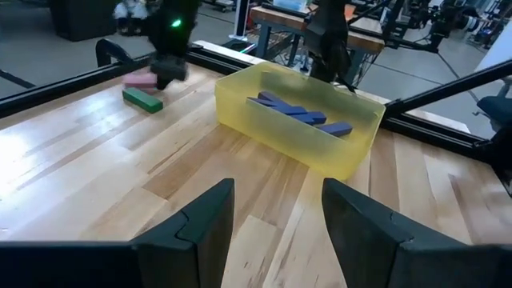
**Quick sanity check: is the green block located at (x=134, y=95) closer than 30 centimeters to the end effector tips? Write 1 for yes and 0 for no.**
0

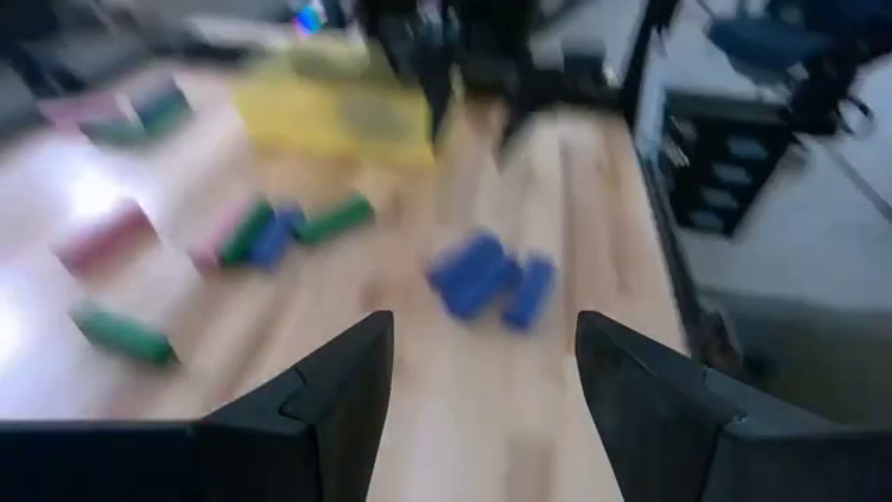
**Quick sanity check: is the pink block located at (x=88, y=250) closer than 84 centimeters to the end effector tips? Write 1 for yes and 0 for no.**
1

